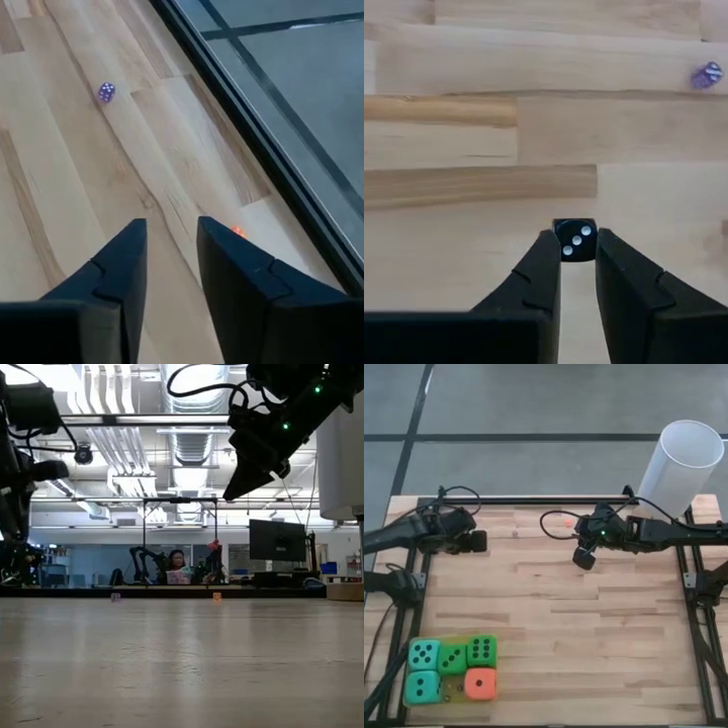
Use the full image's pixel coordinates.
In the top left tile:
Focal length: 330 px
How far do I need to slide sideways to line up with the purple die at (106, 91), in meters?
0.052 meters to the left

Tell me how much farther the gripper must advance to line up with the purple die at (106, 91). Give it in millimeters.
252 millimeters

